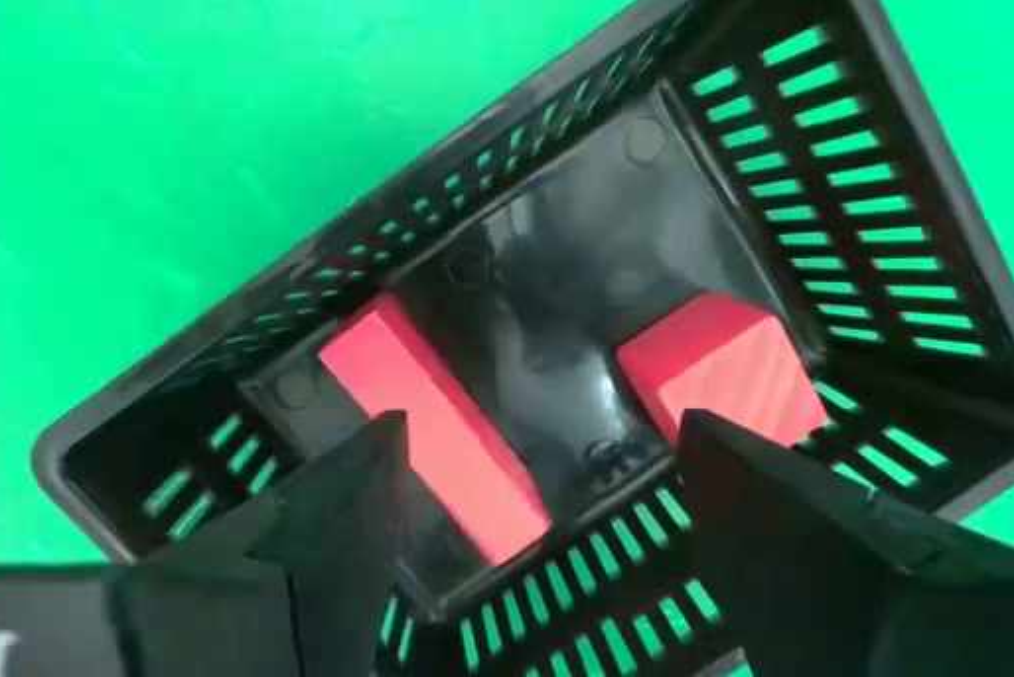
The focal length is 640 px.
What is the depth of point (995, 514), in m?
0.18
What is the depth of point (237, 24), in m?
0.14
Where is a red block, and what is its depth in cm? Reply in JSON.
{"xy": [381, 360], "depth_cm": 12.7}
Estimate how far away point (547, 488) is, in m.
0.17
